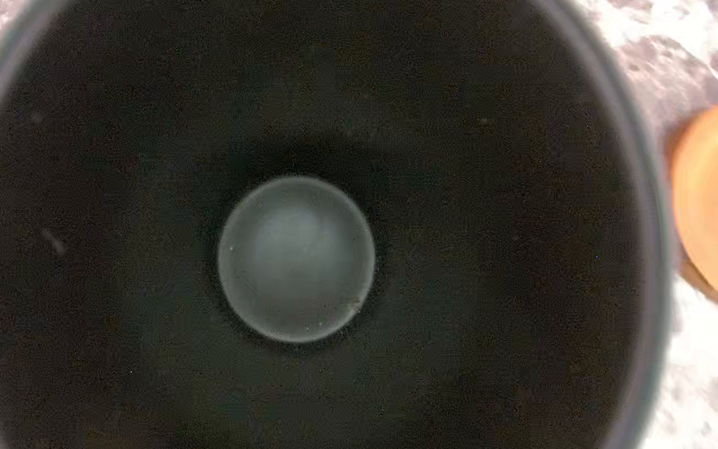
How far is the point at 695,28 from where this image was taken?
9.72 inches

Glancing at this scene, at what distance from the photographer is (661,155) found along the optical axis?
0.770 ft

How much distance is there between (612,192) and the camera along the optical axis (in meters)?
0.056

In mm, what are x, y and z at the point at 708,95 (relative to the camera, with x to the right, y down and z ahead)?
(192, -67, 244)

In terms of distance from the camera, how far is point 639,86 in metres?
0.238

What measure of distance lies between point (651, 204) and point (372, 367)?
73 millimetres

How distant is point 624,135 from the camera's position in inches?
2.09

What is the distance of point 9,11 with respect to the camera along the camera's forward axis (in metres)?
0.178

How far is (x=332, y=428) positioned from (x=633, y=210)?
7.1 centimetres

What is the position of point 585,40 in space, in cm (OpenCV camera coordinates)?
(2.8, -2.2, 5.3)

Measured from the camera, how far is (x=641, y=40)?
240 millimetres

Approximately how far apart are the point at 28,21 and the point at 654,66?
0.953 feet

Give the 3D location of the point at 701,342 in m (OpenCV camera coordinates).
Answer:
(0.182, 0.060, 0.231)

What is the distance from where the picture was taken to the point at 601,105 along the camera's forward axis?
54 millimetres

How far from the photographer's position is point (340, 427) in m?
0.088
